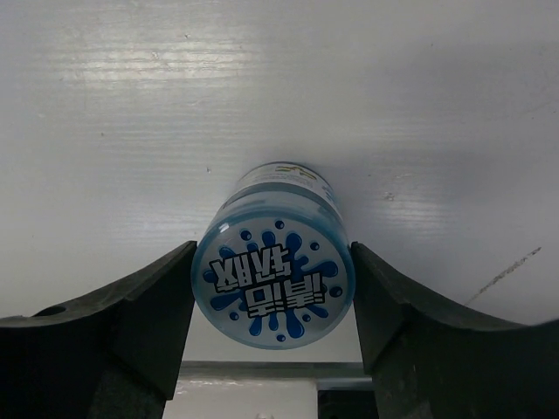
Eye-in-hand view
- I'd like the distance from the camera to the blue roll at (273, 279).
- approx. 5.1 inches
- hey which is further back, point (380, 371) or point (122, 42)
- point (122, 42)
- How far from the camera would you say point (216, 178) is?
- approx. 7.4 inches
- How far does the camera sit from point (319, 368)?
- approx. 9.1 inches
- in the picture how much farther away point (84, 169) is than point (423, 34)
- approx. 1.2 inches
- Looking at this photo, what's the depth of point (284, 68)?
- approx. 6.6 inches
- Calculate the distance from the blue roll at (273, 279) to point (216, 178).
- approx. 3.2 inches
